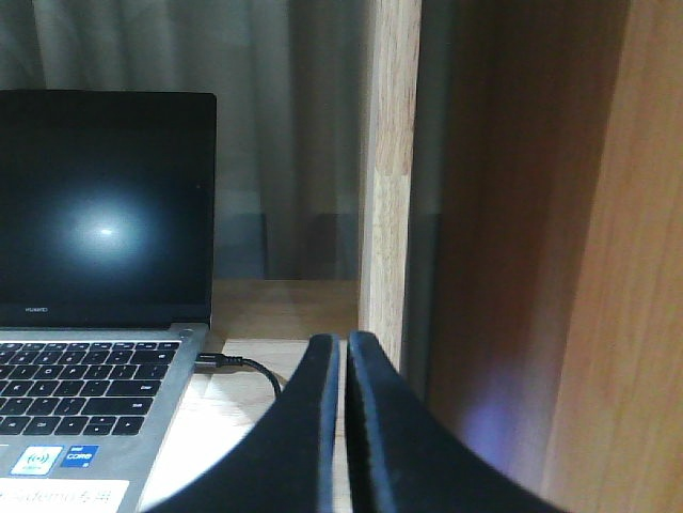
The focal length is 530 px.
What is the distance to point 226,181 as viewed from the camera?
631 millimetres

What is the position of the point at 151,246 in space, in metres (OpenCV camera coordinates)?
(-0.176, 0.006, 0.489)

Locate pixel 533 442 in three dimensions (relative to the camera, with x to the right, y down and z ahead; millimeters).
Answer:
(157, 167, 435)

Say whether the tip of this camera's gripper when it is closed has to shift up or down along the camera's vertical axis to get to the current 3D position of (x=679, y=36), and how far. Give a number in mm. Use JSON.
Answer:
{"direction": "up", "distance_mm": 133}

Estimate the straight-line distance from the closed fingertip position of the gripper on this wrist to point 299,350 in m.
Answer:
0.339

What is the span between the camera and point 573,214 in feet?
1.284

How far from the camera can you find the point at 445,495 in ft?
0.200

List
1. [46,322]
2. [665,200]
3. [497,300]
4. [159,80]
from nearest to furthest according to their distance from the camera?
[665,200] → [46,322] → [497,300] → [159,80]

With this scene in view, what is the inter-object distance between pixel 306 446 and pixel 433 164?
668 millimetres

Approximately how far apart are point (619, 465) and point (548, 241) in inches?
6.58

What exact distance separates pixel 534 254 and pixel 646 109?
16.1 cm

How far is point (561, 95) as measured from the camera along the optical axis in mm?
407

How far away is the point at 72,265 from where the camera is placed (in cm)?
48.6

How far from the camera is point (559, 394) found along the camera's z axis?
0.397m

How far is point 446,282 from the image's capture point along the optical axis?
722mm

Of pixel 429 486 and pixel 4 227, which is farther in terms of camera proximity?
pixel 4 227

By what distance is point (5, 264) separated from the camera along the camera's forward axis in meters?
0.485

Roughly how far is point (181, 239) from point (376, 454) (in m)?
0.447

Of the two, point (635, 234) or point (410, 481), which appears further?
point (635, 234)

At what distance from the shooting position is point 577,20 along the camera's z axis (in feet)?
1.253

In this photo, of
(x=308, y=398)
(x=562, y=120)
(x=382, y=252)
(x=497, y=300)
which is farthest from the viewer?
(x=497, y=300)

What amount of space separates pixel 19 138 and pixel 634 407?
1.775 feet

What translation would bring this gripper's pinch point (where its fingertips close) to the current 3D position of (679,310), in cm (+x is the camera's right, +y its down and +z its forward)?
(18.2, 0.8, 16.6)

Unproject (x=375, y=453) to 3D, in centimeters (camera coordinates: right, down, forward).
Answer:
(0.5, 2.9, 7.1)

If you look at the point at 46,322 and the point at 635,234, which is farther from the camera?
the point at 46,322

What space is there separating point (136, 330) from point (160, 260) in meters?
0.067

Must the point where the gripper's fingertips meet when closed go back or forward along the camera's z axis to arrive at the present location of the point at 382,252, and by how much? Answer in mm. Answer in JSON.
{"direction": "forward", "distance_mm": 158}
